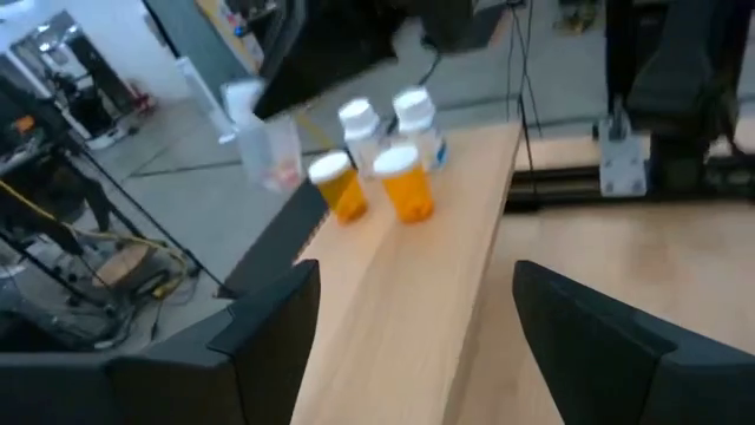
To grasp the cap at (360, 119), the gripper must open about 4.1 centimetres.
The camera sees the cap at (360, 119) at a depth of 43.9 centimetres.
